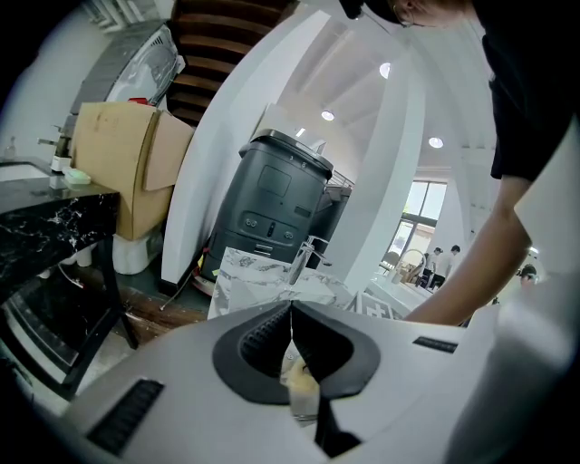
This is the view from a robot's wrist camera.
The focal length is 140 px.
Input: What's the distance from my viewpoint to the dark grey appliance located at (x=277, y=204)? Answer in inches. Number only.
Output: 28.2
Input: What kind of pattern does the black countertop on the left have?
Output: White marble-like veining
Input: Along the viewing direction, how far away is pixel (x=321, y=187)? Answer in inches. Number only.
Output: 31.9
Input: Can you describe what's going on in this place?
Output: This is a fisheye view of a bright indoor space with white columns, ceiling lights and tall windows. A large dark grey machine stands near the middle, with a cardboard box and a black marbled counter to the left. A person in a dark short-sleeved top leans in from the right, and a few other people are visible in the background.
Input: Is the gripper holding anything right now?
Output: It seems to have a small, pale yellowish and translucent item between its black fingertips.
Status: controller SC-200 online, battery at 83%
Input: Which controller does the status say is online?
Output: SC-200
